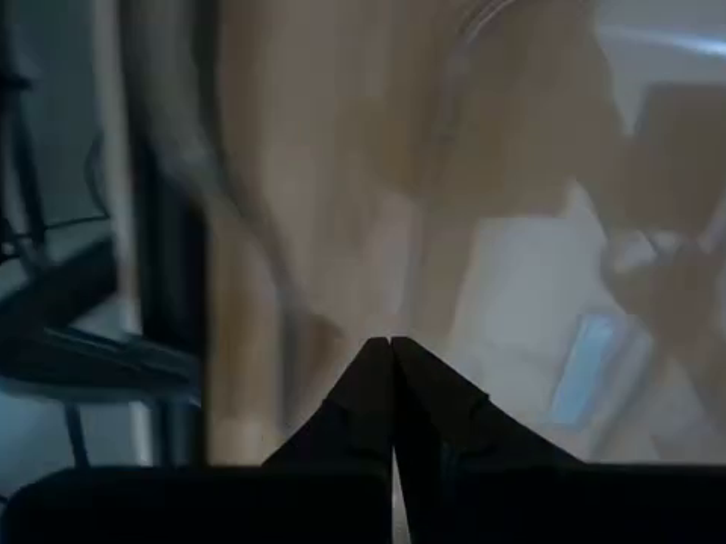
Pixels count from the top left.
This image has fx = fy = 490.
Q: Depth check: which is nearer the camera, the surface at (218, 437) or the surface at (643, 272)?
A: the surface at (643, 272)
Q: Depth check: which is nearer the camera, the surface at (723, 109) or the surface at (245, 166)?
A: the surface at (723, 109)
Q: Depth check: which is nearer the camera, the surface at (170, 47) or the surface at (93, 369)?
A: the surface at (170, 47)
